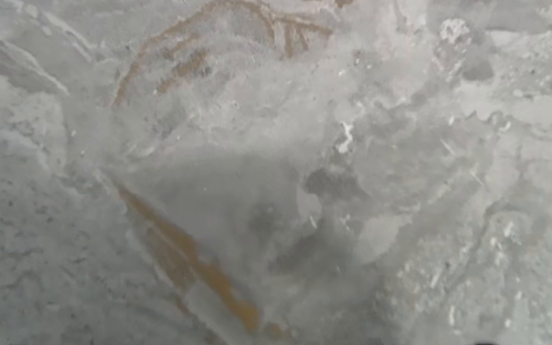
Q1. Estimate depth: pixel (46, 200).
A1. The distance between the lens and pixel (46, 200) is 11.7 cm.

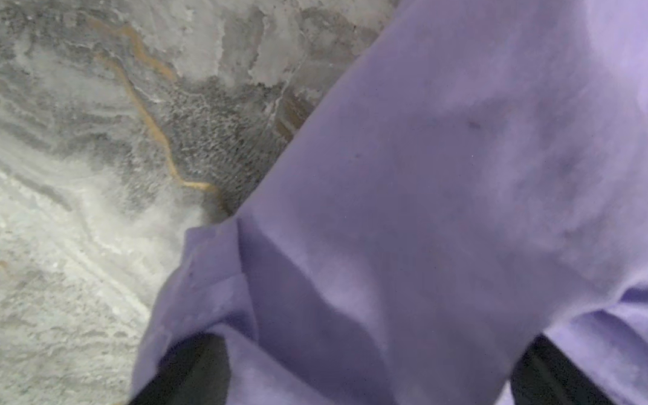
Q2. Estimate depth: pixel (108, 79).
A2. The distance between the lens and pixel (108, 79) is 13.0 cm.

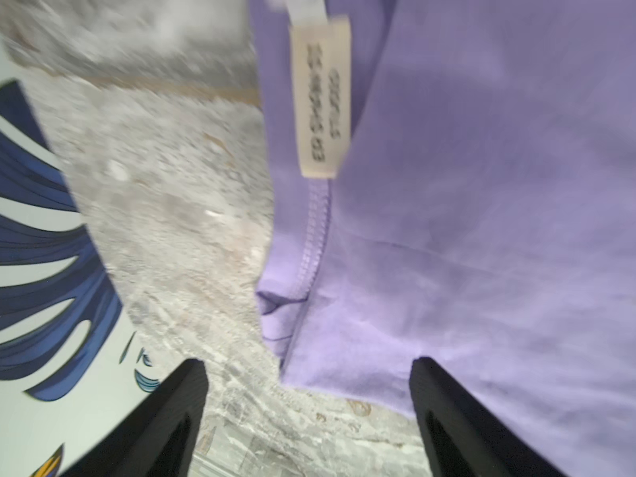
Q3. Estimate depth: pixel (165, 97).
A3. The distance between the lens and pixel (165, 97) is 9.7 cm.

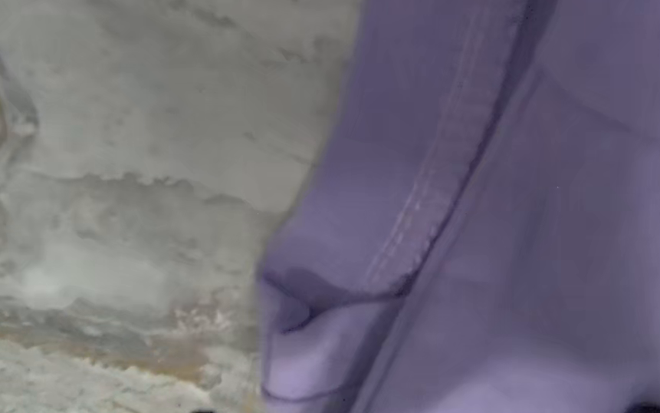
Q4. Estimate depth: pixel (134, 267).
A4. The distance between the lens and pixel (134, 267) is 11.5 cm.

